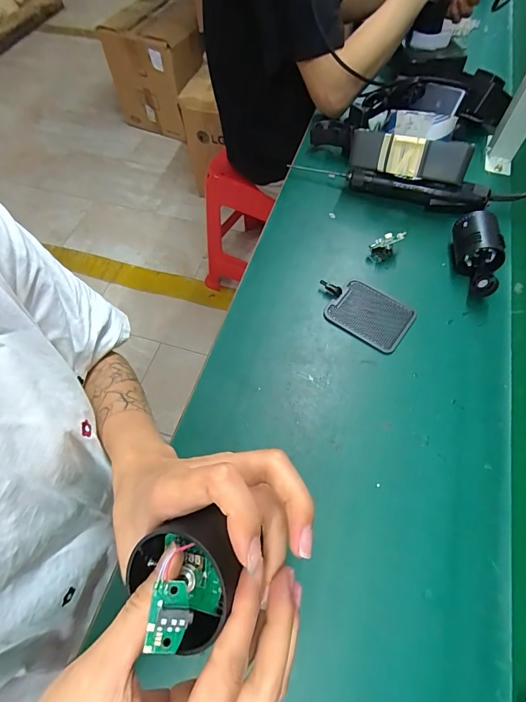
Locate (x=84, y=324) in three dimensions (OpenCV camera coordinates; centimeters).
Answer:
(-17.0, -2.5, 35.3)

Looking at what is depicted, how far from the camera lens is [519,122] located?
0.582 m

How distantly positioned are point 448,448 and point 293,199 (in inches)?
16.58

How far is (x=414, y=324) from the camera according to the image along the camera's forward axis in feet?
1.546

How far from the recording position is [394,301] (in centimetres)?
48.1

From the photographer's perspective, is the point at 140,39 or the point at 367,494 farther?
the point at 140,39

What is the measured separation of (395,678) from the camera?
30.5 cm

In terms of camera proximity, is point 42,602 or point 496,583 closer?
point 42,602

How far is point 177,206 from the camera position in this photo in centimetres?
175.1

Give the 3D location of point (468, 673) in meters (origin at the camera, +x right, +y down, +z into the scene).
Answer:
(0.167, 0.261, 0.302)

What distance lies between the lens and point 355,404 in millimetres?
415

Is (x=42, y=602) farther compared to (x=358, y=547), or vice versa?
(x=358, y=547)

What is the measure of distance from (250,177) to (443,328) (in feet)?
2.579

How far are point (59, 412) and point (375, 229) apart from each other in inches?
18.67

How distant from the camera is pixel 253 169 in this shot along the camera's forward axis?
1.019m

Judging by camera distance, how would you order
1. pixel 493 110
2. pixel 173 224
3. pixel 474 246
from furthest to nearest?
pixel 173 224 → pixel 493 110 → pixel 474 246

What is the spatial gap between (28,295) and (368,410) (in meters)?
0.337

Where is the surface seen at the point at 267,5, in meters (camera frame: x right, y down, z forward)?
(0.007, -0.555, 0.599)

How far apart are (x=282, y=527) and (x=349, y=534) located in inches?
7.96

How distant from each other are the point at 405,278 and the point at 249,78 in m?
0.579

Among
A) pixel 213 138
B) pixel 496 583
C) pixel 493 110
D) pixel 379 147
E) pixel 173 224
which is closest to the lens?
pixel 496 583

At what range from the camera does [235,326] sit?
1.527 feet

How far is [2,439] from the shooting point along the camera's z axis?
8.98 inches
